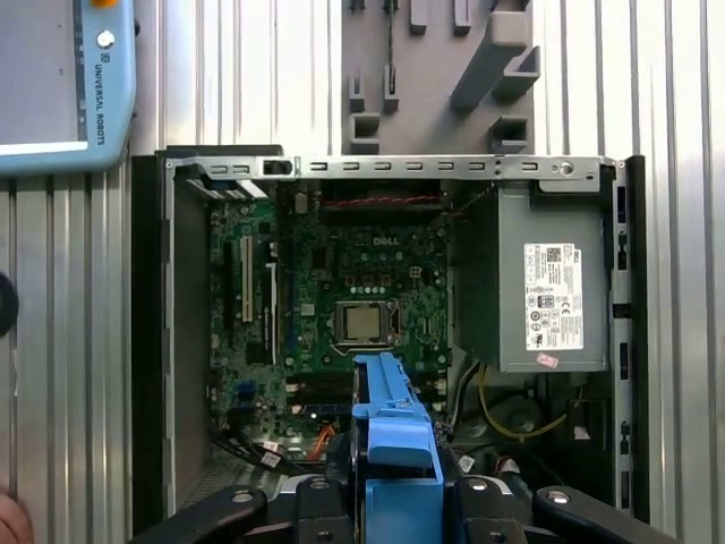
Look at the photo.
Determine whether the surface at (531, 428) is positioned at a distance of less than 0.25 m from the camera.
Nope.

Can you tell how far the power supply near (544, 295) is from the camera?
0.326 m.

Along the viewing direction, how far away is the surface at (209, 210)?
0.458 m.

Estimate depth: the surface at (238, 255).
0.459 m.

Checking: how far is the surface at (39, 476) from my camera right now?
0.468 m.

Give an estimate of the distance between the power supply near (544, 295) and the surface at (531, 428).
0.209 m.

Compute the depth of the surface at (228, 470) in camera coordinates.
0.425 m.

Find the depth of the surface at (201, 394).
0.419 m.

